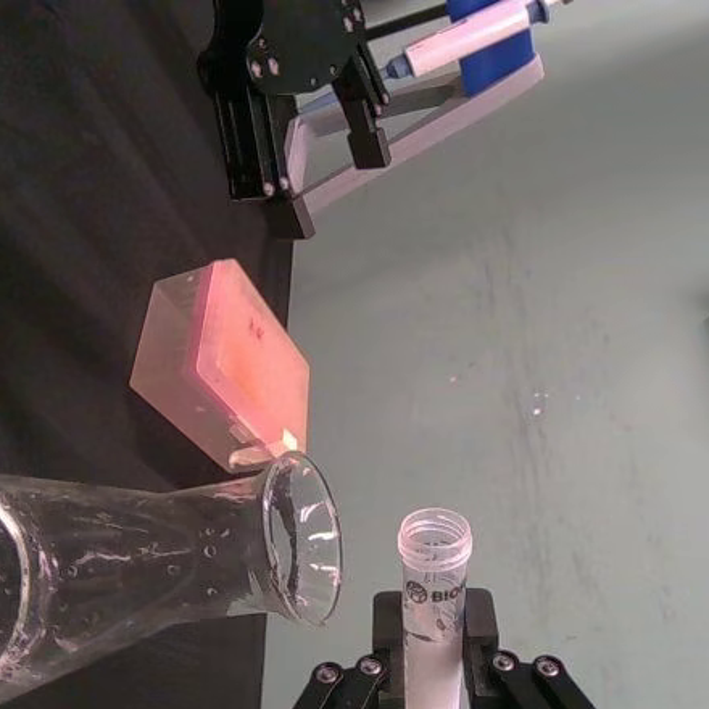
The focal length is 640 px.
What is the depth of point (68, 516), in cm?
16.5
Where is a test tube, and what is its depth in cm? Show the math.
Pixel: (437, 595)
Edge pixels: (402, 622), (463, 622)
Size in the image = 463 - 402 = 61 px
True size: about 1.4 cm
Distance from the camera = focal length * true size / size in the image = 640 * 1.4 / 61 = 14.7 cm
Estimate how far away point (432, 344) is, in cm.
94.8
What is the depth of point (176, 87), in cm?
45.9
